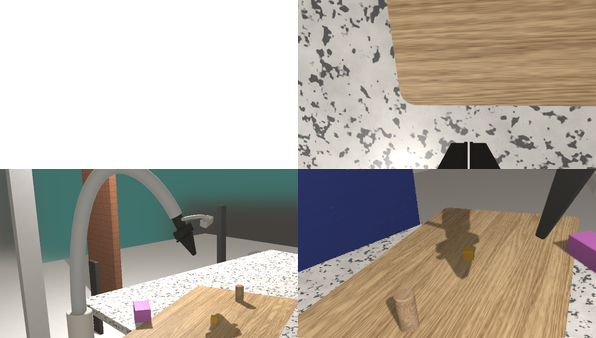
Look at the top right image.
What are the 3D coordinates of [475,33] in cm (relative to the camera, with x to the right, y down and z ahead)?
(2.6, -4.7, 29.4)

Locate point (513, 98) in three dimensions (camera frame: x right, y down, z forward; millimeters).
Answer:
(62, 13, 299)

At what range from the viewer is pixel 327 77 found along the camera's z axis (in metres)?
0.36

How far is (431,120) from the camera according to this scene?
33.4cm

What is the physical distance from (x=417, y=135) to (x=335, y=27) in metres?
0.14

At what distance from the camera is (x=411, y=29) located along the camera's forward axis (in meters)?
0.31

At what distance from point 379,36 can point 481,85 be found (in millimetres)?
115

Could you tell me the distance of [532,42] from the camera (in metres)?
0.28

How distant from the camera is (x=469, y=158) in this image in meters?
0.33

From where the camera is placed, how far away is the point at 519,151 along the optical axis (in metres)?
0.31

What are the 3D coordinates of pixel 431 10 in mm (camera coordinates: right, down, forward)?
(-15, -69, 301)

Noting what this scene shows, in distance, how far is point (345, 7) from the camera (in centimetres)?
32.9

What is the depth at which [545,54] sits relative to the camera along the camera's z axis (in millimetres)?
280

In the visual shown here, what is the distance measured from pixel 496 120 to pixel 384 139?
12.9 centimetres

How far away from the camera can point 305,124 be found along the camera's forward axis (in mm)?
389

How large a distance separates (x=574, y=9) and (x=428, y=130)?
0.18 m

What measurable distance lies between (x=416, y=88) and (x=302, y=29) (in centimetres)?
14.2

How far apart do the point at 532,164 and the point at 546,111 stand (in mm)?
57
